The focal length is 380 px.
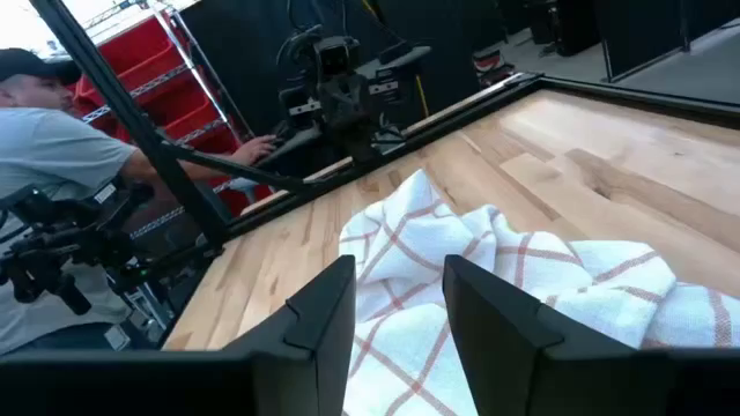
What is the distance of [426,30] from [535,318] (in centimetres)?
265.7

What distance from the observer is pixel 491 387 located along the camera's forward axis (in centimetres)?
7.5

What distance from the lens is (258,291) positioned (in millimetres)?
543

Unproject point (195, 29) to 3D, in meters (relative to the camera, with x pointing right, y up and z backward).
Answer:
(-1.144, 1.193, -2.464)

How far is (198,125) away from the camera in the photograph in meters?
2.472

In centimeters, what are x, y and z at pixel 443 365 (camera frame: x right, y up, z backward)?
(5.9, -12.3, -29.3)

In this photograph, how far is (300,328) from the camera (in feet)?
0.208

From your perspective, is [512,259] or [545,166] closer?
[512,259]

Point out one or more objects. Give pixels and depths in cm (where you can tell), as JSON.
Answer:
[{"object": "person", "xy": [69, 138]}, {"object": "cloth", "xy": [508, 277]}, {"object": "red shelf", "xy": [162, 58], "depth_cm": 232.3}]

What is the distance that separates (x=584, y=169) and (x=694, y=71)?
2.956 metres

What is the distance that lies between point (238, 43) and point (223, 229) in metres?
2.120

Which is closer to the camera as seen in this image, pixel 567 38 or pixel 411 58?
pixel 411 58

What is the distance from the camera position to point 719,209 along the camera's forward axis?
30.3 centimetres

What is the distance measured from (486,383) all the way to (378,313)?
0.285 metres

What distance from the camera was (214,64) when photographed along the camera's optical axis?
2.550 meters

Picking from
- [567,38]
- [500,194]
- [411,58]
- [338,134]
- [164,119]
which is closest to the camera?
[500,194]

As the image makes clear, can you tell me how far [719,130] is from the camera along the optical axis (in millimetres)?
384

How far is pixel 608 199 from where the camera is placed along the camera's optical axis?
374 mm
